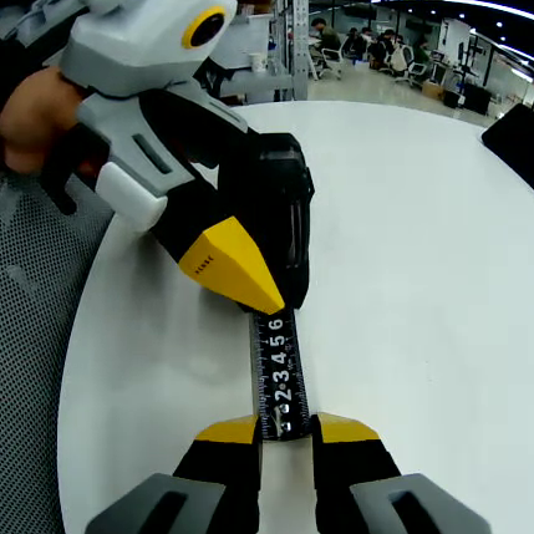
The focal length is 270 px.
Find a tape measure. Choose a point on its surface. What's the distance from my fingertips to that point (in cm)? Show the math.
Where the fingertips would meet: pixel (286, 412), depth: about 12.5 cm
Tape measure: pixel (281, 400), depth: about 11.8 cm
Ahead = object depth - fingertip depth = 11.8 - 12.5 = -0.7 cm
Right of the fingertips: about -0.3 cm
Down from the fingertips: about -1.1 cm
Total distance = sqrt(ahead^2 + right^2 + down^2) = sqrt((-0.7)^2 + (-0.3)^2 + (-1.1)^2) = 1.3 cm
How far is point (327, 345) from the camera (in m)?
0.15
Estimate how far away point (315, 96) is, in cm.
241.7
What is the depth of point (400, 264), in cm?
17.5
